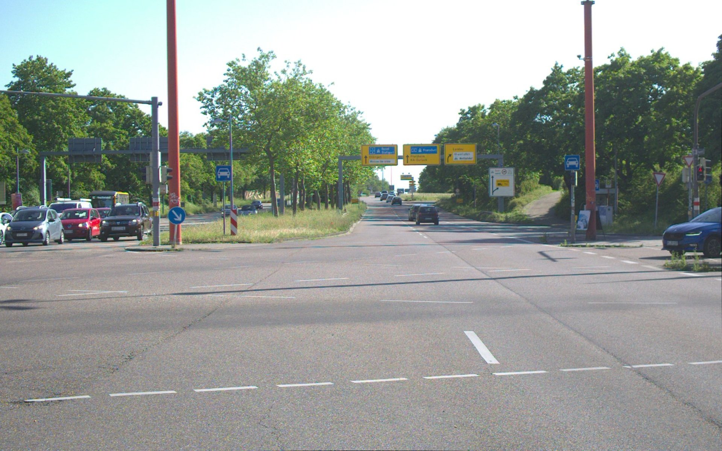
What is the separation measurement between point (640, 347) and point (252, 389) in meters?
5.12

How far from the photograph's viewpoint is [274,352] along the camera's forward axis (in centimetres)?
1335

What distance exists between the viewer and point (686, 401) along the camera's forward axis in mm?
10327

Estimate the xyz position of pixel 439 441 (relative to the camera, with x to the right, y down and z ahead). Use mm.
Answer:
(539, 1464, 8594)

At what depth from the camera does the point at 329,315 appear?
58.4ft

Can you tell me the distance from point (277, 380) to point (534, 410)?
2.61 metres

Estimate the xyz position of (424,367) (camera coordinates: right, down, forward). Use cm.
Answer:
(64, 140, 1246)

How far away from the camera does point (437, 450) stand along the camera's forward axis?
8.29 meters

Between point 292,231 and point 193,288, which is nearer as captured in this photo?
point 193,288

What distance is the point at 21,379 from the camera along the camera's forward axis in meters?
11.6

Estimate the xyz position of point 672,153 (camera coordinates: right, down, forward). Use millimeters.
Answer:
(18237, -3868, 74771)

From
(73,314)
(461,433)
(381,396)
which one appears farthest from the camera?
(73,314)

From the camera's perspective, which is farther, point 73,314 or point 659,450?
point 73,314

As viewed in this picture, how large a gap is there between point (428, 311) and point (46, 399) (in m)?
8.82

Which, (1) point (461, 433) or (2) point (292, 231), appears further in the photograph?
(2) point (292, 231)

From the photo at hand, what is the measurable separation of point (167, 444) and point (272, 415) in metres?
1.31

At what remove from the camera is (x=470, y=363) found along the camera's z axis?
1264 centimetres

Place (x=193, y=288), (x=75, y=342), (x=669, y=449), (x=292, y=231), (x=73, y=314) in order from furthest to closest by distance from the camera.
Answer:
1. (x=292, y=231)
2. (x=193, y=288)
3. (x=73, y=314)
4. (x=75, y=342)
5. (x=669, y=449)

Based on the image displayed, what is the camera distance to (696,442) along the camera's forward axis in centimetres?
859

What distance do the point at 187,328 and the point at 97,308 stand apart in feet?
11.1

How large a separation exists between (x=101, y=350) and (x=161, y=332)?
6.02 feet

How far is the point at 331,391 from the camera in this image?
10.9 meters

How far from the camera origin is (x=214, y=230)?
52044 mm
